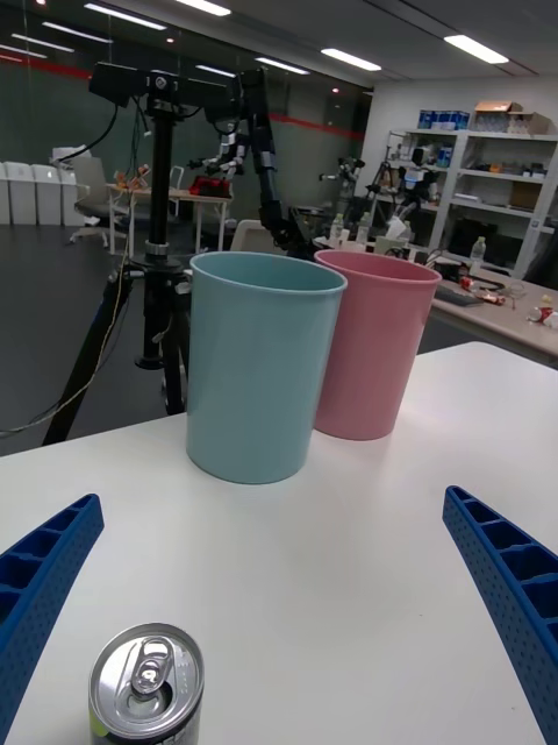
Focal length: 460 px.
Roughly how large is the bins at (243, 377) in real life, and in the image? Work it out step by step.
Real span ≈ 27.0 cm
Edges: (220, 478), (273, 254)
Span in pixels = sqrt((273 - 220)^2 + (478 - 254)^2) = 230 px
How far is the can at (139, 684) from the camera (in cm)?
21.0
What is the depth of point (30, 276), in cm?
393.7
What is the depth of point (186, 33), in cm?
635.5
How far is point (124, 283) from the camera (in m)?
0.836
